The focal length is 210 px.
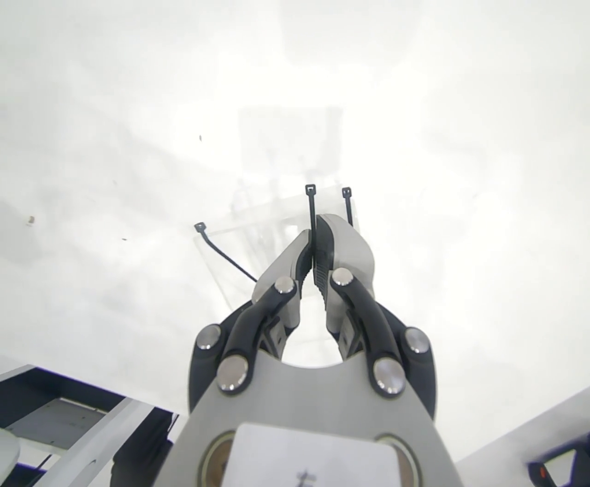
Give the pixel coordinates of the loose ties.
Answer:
(225, 255)

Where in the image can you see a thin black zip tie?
(312, 207)

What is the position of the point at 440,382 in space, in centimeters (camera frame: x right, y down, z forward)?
(13.0, 15.7, 20.9)

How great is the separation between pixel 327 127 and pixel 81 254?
0.761 feet

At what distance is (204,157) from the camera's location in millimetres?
143

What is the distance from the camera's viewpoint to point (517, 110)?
4.78 inches

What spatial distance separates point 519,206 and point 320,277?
5.83 inches

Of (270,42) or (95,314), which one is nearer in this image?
(270,42)

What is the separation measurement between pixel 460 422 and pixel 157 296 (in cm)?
34.8

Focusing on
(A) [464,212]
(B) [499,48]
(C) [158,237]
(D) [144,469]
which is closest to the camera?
(B) [499,48]

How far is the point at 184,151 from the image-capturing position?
142 millimetres

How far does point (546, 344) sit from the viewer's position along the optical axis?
0.601 ft

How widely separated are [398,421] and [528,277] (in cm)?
18.3

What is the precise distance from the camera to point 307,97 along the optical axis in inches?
4.96

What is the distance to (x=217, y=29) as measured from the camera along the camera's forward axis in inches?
4.57

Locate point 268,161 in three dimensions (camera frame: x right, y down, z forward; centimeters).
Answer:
(-3.1, -4.6, 14.2)

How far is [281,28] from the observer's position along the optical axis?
0.11 metres

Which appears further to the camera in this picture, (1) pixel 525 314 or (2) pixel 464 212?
(1) pixel 525 314

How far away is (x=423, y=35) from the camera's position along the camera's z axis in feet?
0.37
